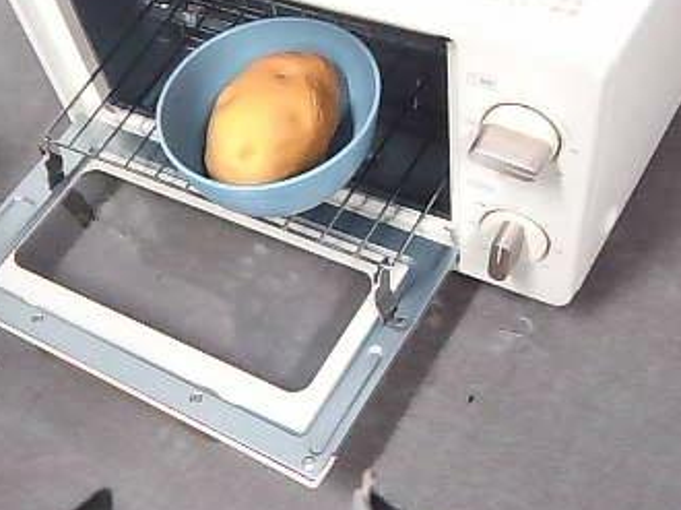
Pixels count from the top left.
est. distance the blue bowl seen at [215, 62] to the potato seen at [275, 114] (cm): 6.8
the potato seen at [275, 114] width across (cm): 6.8
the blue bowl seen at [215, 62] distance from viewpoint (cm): 52.1
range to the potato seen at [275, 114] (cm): 47.5
